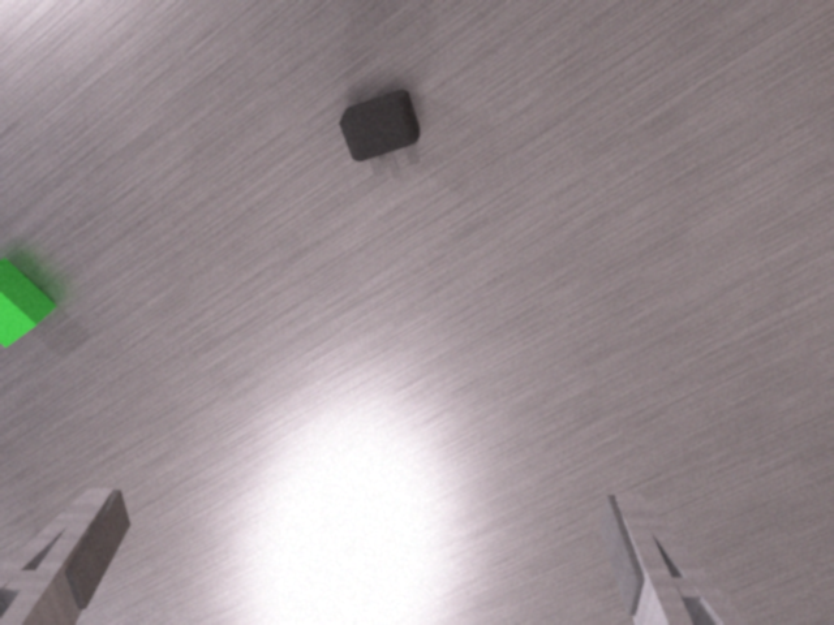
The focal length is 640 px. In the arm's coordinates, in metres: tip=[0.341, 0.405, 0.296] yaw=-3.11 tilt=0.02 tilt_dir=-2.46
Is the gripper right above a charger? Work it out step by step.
Charger: pixel (382, 130)
Spot straight below the gripper: (395, 143)
Error right in the image ≈ -0.007 m
Error up in the image ≈ 0.015 m
Image right, in the arm's axes = (cos(yaw), sin(yaw)) = (cos(-3.11), sin(-3.11)) = (-1.000, -0.032)
Image up, in the arm's axes = (-sin(yaw), cos(yaw)) = (0.032, -1.000)
Move = error right × image right + error up × image up = -0.007 × (-1.000, -0.032) + 0.015 × (0.032, -1.000) = (0.007, -0.015) m
New position = tip + move = (0.341, 0.405) + (0.007, -0.015) = (0.348, 0.390) m
Length of the move = √(0.007² + (-0.015)²) = 0.017 m
Lined up (within 0.02 m)? 0.017 < 0.02, so yes
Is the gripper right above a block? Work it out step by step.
Block: pixel (18, 304)
Spot straight below the gripper: (395, 143)
Error right in the image ≈ -0.239 m
Error up in the image ≈ -0.097 m
Image right, in the arm's axes = (cos(yaw), sin(yaw)) = (cos(-3.11), sin(-3.11)) = (-1.000, -0.032)
Image up, in the arm's axes = (-sin(yaw), cos(yaw)) = (0.032, -1.000)
Move = error right × image right + error up × image up = -0.239 × (-1.000, -0.032) + (-0.097) × (0.032, -1.000) = (0.236, 0.105) m
New position = tip + move = (0.341, 0.405) + (0.236, 0.105) = (0.577, 0.510) m
Length of the move = √(0.236² + 0.105²) = 0.258 m
Lined up (within 0.02 m)? 0.258 ≥ 0.02, so no
